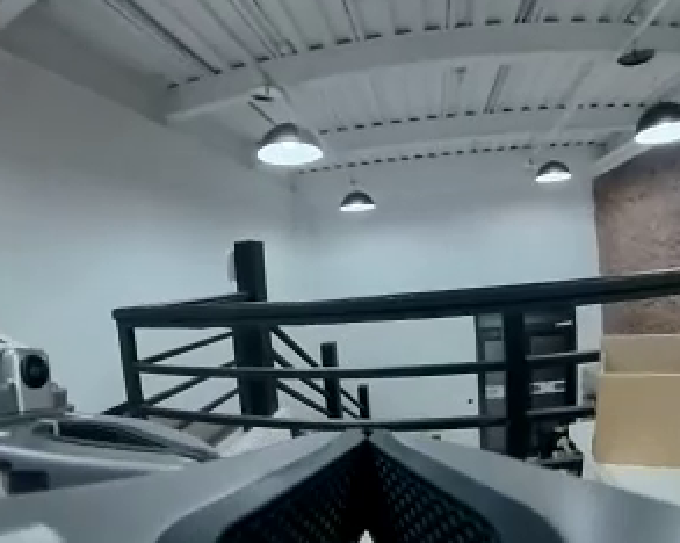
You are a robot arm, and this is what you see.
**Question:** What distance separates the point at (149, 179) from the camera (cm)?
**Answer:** Approx. 309.6 centimetres

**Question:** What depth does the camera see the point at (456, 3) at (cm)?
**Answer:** Approx. 216.2 centimetres

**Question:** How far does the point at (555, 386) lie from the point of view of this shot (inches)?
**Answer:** Approx. 234.3 inches

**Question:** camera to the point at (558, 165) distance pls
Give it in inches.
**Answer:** Approx. 171.3 inches

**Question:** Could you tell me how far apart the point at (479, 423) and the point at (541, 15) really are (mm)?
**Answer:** Approx. 3078 millimetres

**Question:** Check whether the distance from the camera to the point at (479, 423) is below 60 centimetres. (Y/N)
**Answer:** N

